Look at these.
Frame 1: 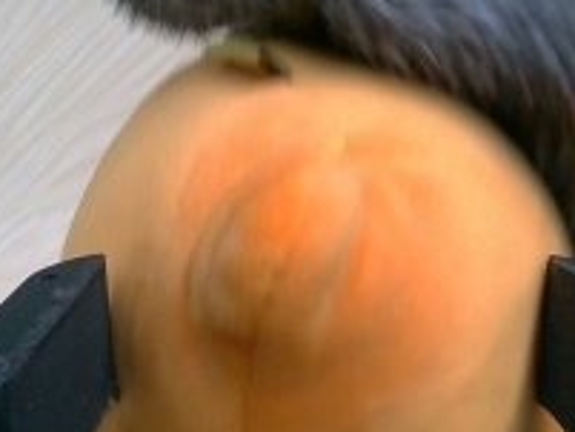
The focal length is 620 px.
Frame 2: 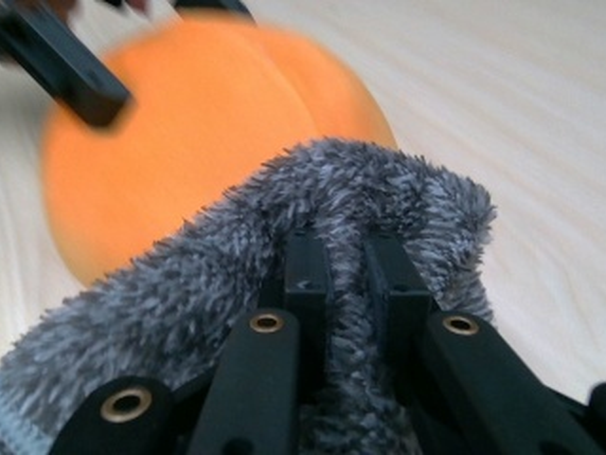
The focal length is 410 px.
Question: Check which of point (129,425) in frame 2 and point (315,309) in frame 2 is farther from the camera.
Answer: Point (315,309) in frame 2 is deeper.

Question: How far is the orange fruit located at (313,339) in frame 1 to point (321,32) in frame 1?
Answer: About 6.3cm.

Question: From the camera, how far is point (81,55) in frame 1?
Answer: Estimated at 33.1cm.

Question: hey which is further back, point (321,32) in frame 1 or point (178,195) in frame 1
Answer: Point (321,32) in frame 1 lies farther out.

